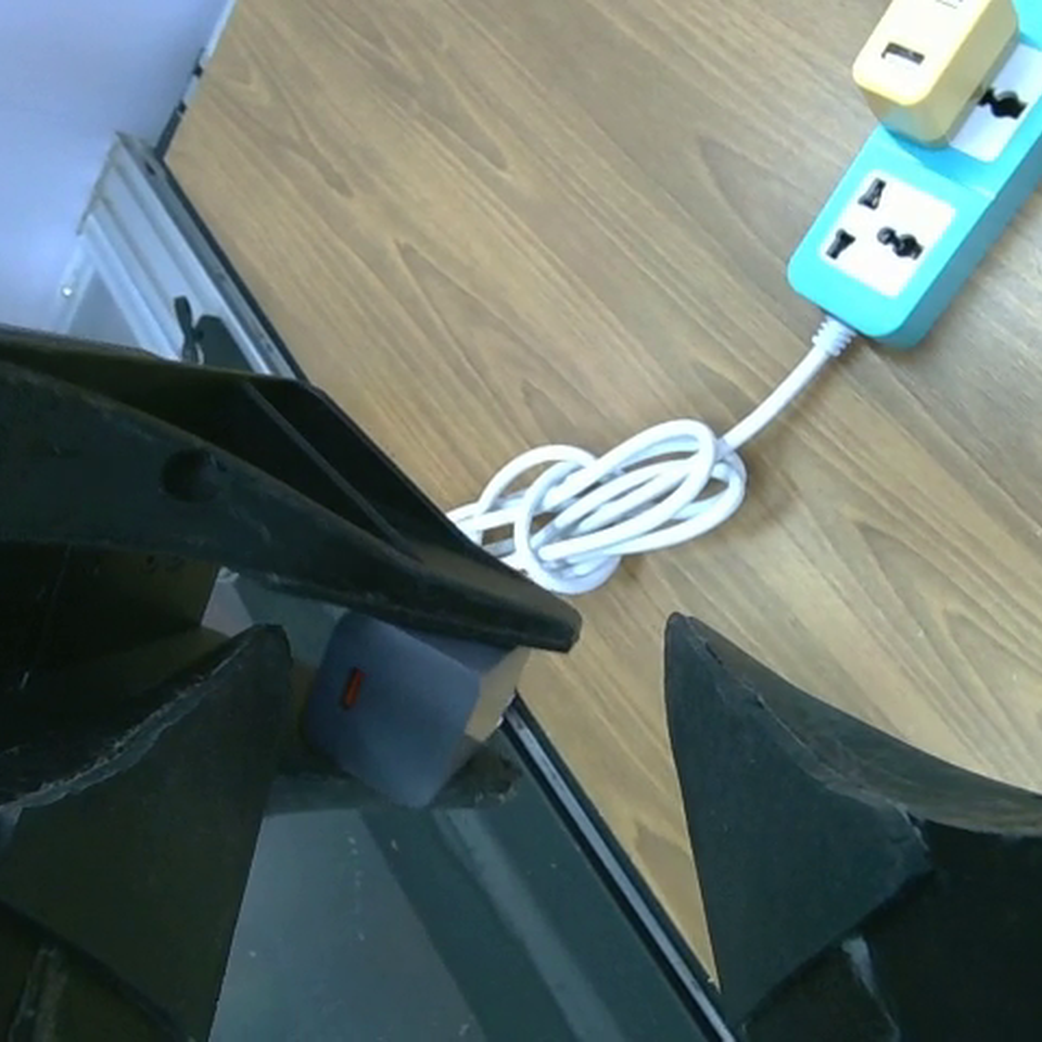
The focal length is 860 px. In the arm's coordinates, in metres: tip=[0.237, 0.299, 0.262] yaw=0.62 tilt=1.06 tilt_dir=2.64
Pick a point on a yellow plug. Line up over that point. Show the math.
Yellow plug: pixel (936, 53)
Where the gripper would land: (472, 638)
Error right in the image ≈ 0.049 m
Error up in the image ≈ 0.154 m
Image right, in the arm's axes = (cos(yaw), sin(yaw)) = (cos(0.62), sin(0.62)) = (0.814, 0.581)
Image up, in the arm's axes = (-sin(yaw), cos(yaw)) = (-0.581, 0.814)
Move = error right × image right + error up × image up = 0.049 × (0.814, 0.581) + 0.154 × (-0.581, 0.814) = (-0.050, 0.154) m
New position = tip + move = (0.237, 0.299) + (-0.050, 0.154) = (0.187, 0.453) m
Length of the move = √((-0.050)² + 0.154²) = 0.162 m
Already lined up (within 0.02 m)? 0.162 ≥ 0.02, so no
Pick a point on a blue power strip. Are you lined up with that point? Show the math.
Blue power strip: pixel (912, 218)
Where the gripper would land: (472, 638)
Error right in the image ≈ 0.031 m
Error up in the image ≈ 0.126 m
Image right, in the arm's axes = (cos(yaw), sin(yaw)) = (cos(0.62), sin(0.62)) = (0.814, 0.581)
Image up, in the arm's axes = (-sin(yaw), cos(yaw)) = (-0.581, 0.814)
Move = error right × image right + error up × image up = 0.031 × (0.814, 0.581) + 0.126 × (-0.581, 0.814) = (-0.048, 0.121) m
New position = tip + move = (0.237, 0.299) + (-0.048, 0.121) = (0.189, 0.420) m
Length of the move = √((-0.048)² + 0.121²) = 0.130 m
Lined up (within 0.02 m)? 0.130 ≥ 0.02, so no
